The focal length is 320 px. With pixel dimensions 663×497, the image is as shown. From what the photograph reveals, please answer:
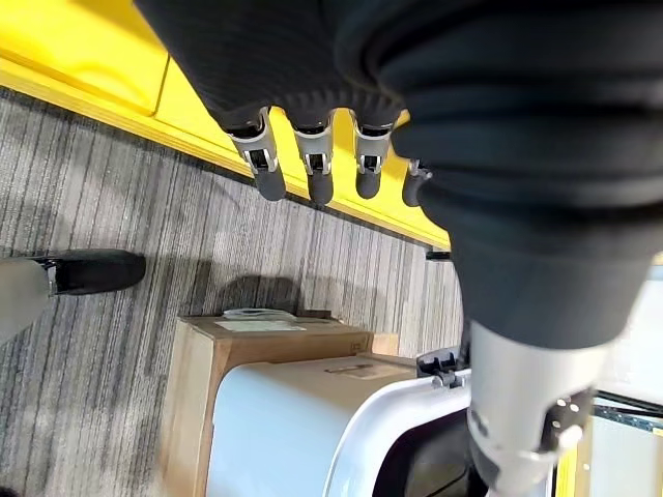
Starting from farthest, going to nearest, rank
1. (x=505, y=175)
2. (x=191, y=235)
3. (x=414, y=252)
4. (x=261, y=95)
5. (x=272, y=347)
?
1. (x=414, y=252)
2. (x=191, y=235)
3. (x=272, y=347)
4. (x=261, y=95)
5. (x=505, y=175)

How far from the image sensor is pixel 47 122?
0.48 m

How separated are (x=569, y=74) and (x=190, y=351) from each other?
0.57 meters

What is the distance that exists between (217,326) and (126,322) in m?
0.15

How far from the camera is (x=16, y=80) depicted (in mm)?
302

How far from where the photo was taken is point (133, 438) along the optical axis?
1.835 ft

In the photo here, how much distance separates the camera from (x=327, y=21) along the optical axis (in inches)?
2.30

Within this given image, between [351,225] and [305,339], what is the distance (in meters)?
0.45

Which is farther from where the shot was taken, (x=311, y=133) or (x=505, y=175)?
(x=311, y=133)

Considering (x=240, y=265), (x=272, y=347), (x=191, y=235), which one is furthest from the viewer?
(x=240, y=265)

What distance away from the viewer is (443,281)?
1.32 meters

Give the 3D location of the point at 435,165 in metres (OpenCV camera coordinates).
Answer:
(0.018, -0.020, 0.062)

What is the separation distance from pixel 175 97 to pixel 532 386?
0.47 m

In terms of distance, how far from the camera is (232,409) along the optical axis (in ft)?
1.36

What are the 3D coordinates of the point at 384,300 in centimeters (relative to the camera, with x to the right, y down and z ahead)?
(15.1, 10.9, 105.3)

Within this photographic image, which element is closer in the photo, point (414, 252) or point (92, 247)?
point (92, 247)

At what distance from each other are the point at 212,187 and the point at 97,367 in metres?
0.37

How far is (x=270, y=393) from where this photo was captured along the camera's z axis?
372 millimetres

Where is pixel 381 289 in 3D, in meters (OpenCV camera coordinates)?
(0.139, 0.071, 1.038)

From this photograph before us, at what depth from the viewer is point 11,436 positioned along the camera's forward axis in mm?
458

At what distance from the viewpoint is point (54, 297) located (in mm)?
487

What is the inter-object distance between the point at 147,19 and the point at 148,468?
2.368 feet

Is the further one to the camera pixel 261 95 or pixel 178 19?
pixel 261 95
